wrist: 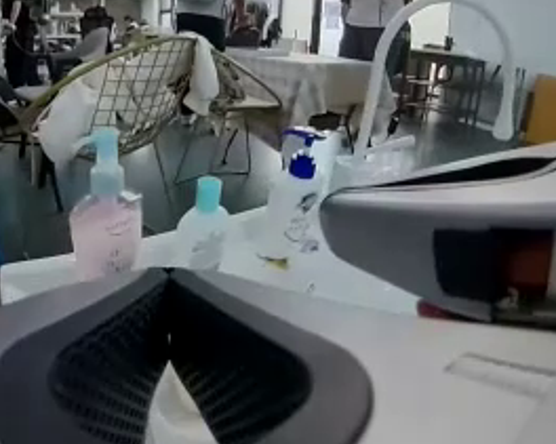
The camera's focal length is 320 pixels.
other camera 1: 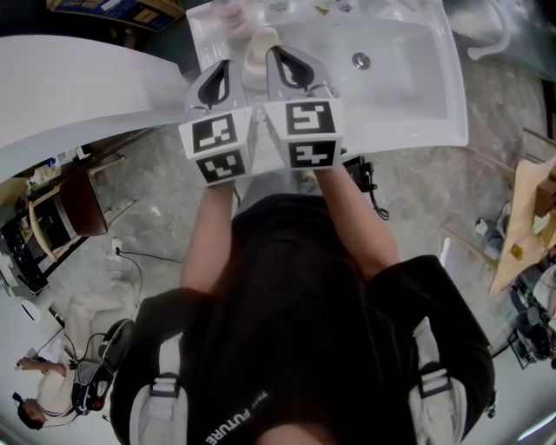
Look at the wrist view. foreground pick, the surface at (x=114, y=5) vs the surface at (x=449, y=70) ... The surface at (x=449, y=70)
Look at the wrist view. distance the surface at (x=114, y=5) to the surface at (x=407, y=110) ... 5.83 m
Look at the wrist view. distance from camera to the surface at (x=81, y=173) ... 1.56 m
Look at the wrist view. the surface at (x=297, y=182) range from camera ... 0.41 m
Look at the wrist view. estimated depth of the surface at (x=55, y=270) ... 0.31 m
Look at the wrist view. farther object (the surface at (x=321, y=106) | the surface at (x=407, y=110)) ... The surface at (x=407, y=110)
